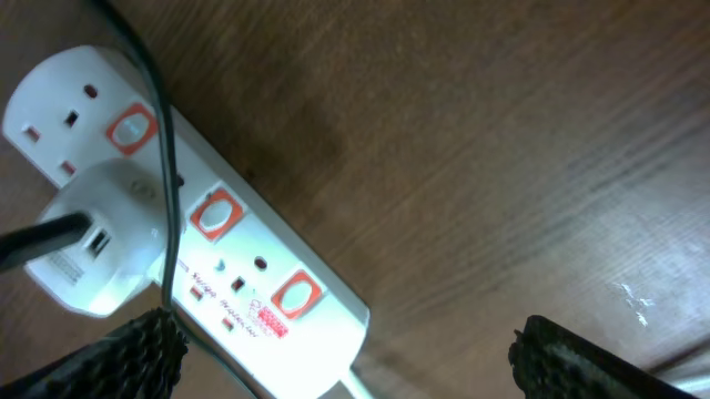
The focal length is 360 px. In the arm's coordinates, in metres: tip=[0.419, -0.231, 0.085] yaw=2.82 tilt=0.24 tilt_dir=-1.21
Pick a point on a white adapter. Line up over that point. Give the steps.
White adapter: pixel (100, 239)
Spot straight below the gripper: (380, 221)
Offset right in the image ~ -0.107 m
Offset up in the image ~ 0.005 m (measured parallel to the ground, though from here the point appears below the landing spot)
Image right, in the arm's axes = (cos(yaw), sin(yaw)) = (cos(2.82), sin(2.82)) = (-0.949, 0.316)
Image up, in the arm's axes = (-sin(yaw), cos(yaw)) = (-0.316, -0.949)
Move = offset right * image right + offset up * image up = -0.107 * (-0.949, 0.316) + 0.005 * (-0.316, -0.949) = (0.100, -0.039) m
New position = tip + move = (0.419, -0.231) + (0.100, -0.039) = (0.519, -0.270) m
Length of the move = sqrt(0.100**2 + (-0.039)**2) = 0.107 m
Already lined up (within 0.02 m)? 0.107 >= 0.02, so no
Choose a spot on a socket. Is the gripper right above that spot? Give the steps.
Socket: pixel (240, 261)
Spot straight below the gripper: (380, 221)
Offset right in the image ~ -0.066 m
Offset up in the image ~ -0.016 m
Image right, in the arm's axes = (cos(yaw), sin(yaw)) = (cos(2.82), sin(2.82)) = (-0.949, 0.316)
Image up, in the arm's axes = (-sin(yaw), cos(yaw)) = (-0.316, -0.949)
Move = offset right * image right + offset up * image up = -0.066 * (-0.949, 0.316) + (-0.016) * (-0.316, -0.949) = (0.068, -0.006) m
New position = tip + move = (0.419, -0.231) + (0.068, -0.006) = (0.487, -0.237) m
Length of the move = sqrt(0.068**2 + (-0.006)**2) = 0.068 m
Lined up (within 0.02 m)? 0.068 >= 0.02, so no
